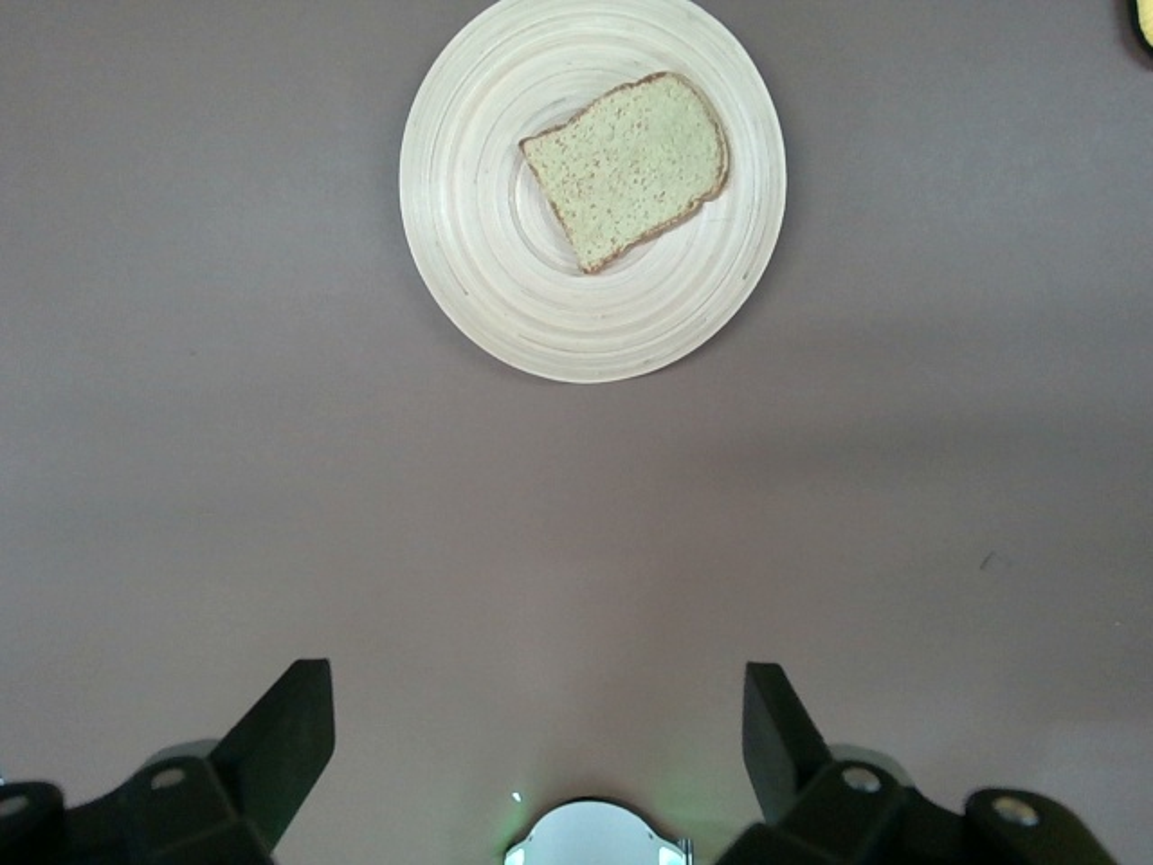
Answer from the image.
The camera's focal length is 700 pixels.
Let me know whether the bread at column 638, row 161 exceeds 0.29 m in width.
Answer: no
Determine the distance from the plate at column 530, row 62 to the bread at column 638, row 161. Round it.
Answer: about 0.11 m
